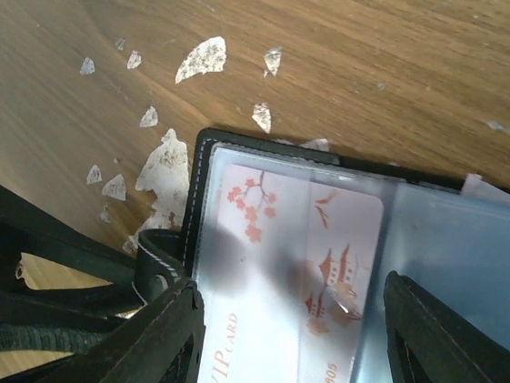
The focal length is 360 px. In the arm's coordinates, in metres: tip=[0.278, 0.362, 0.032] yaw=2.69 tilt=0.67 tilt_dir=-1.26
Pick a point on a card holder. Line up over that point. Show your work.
Card holder: pixel (285, 221)
Going straight down, the gripper lands at: (311, 286)
Gap right in the picture ≈ -0.008 m
Gap up in the picture ≈ 0.018 m
Picture right, in the arm's axes = (cos(yaw), sin(yaw)) = (cos(2.69), sin(2.69)) = (-0.900, 0.436)
Picture up, in the arm's axes = (-sin(yaw), cos(yaw)) = (-0.436, -0.900)
Move = gap right × picture right + gap up × picture up = -0.008 × (-0.900, 0.436) + 0.018 × (-0.436, -0.900) = (-0.001, -0.020) m
Goal = tip + move = (0.278, 0.362) + (-0.001, -0.020) = (0.277, 0.342) m
Distance to move = √((-0.001)² + (-0.020)²) = 0.02002 m
Lined up before moving (within 0.02 m)? 0.02002 ≥ 0.02, so no
